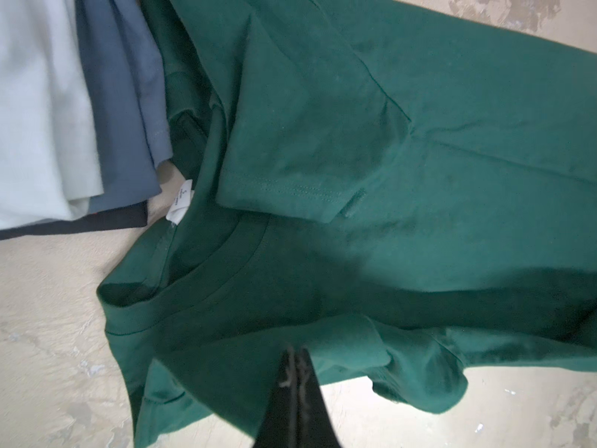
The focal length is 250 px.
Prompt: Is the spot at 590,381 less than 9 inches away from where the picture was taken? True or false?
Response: false

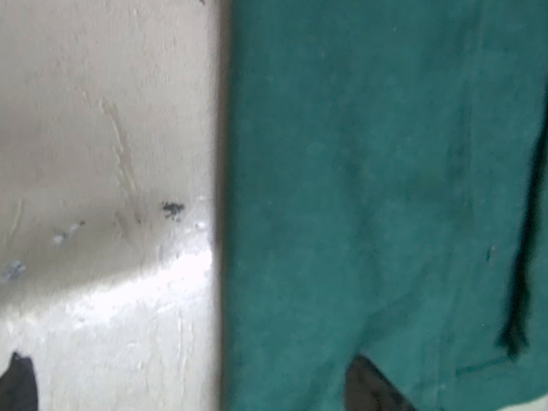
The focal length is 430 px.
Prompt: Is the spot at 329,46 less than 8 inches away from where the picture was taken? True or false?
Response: true

